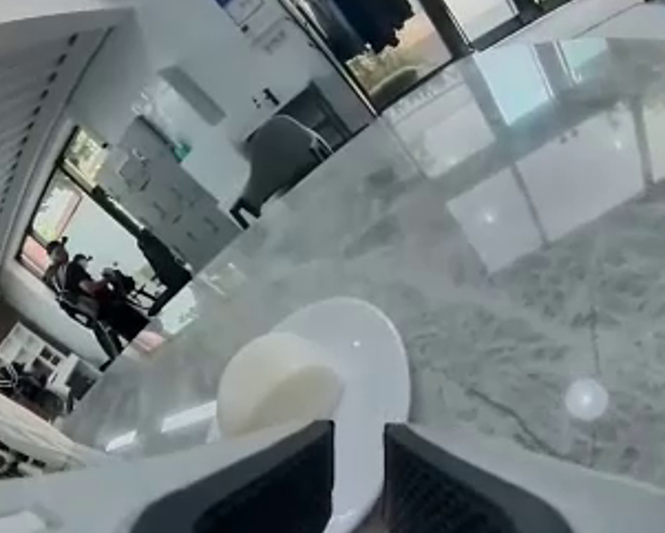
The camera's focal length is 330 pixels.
Input: Of the spot at <157, 399> and the spot at <275, 127>, which is a longer way from the camera?
Output: the spot at <275, 127>
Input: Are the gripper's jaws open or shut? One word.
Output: Open
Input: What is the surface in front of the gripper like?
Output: It is a shiny grey surface with a marbled pattern.
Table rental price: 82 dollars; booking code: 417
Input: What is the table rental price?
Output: The table rental price is 82 dollars.
Input: What's farther from the viewpoint: the spot at <208, 374> or the plate @ <365, 350>?
Output: the spot at <208, 374>
Input: Seen from the camera, which is farther off, the spot at <398, 268> or the spot at <250, 136>?
Output: the spot at <250, 136>
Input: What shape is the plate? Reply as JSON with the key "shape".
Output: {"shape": "round"}
